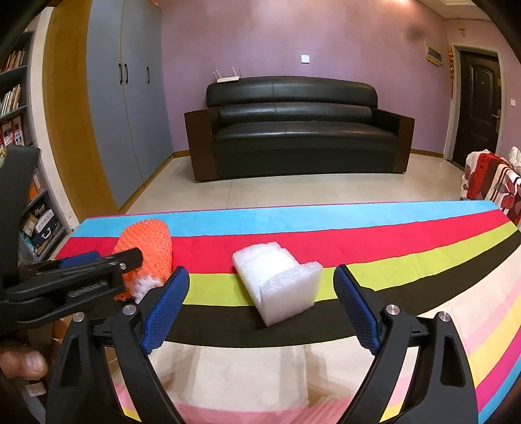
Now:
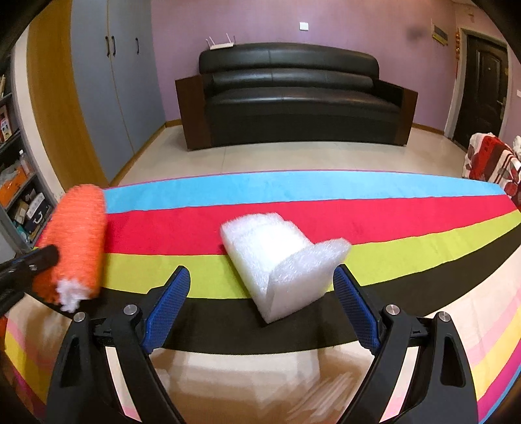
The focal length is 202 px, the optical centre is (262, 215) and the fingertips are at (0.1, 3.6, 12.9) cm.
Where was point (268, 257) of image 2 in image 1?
[268, 272]
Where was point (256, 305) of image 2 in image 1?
[258, 311]
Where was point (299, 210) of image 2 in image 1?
[296, 239]
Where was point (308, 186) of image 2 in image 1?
[305, 219]
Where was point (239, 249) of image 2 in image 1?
[246, 270]
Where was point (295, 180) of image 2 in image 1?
[295, 214]
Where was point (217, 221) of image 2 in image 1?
[229, 248]
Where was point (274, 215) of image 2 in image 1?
[274, 244]
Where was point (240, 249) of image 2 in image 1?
[247, 269]
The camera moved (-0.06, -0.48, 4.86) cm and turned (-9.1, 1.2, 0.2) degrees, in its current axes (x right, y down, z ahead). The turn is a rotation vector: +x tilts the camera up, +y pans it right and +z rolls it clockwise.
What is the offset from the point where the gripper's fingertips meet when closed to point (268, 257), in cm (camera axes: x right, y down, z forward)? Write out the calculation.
Match in image 1: (268, 272)
Lens distortion: small
Corrected for the turn = (268, 272) rotated by (9.1, -1.2, -0.2) degrees = (264, 239)
Shift in y = 239 − 257 = -18 px
Pixels from centre = 239 − 215 = 24 px
Depth = (focal length × move down − pixels from centre × move ahead) ÷ shift = (202 × (-0.48) − 24 × 4.86) ÷ (-18) = (-96.96 − 116.64) ÷ (-18) = -213.6 ÷ (-18) = 11.9 cm
Right of the camera = (x − centre x) × depth ÷ focal length = (268 − 262) × 11.9 ÷ 202 = 0.4 cm
Down from the camera = (y − centre y) × depth ÷ focal length = (257 − 215) × 11.9 ÷ 202 = 2.5 cm
Offset = (right, down, depth) − fingertips = (0.4, 2.5, 11.9) − (0.1, 3.6, 12.9) = (0.3, -1.1, -1.0) cm
Would closing now pinch that exact spot? maybe
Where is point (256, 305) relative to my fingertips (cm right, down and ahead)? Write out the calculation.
Match in image 1: (258, 311)
Lens distortion: too large to triangulate
Depth by eye ≈ 13.9 cm
Right of the camera ≈ -0.4 cm
Down from the camera ≈ 6.7 cm
Offset = (right, down, depth) − fingertips = (-0.4, 6.7, 13.9) − (0.1, 3.6, 12.9) = (-0.5, 3.1, 1.0) cm
Would closing now pinch that exact spot? no
